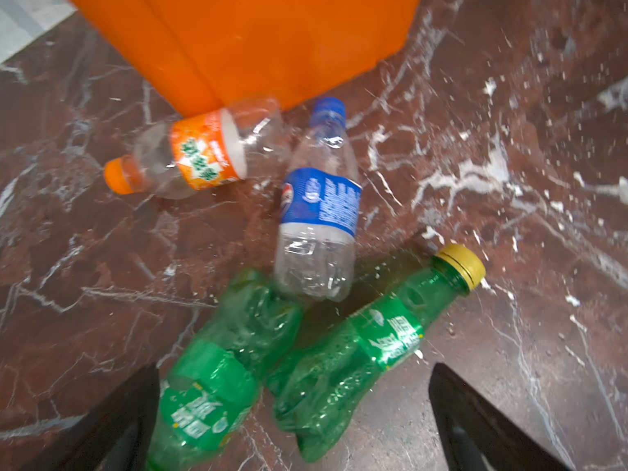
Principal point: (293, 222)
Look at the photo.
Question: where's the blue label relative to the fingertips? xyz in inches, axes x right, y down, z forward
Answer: (0.8, -2.7, 4.1)

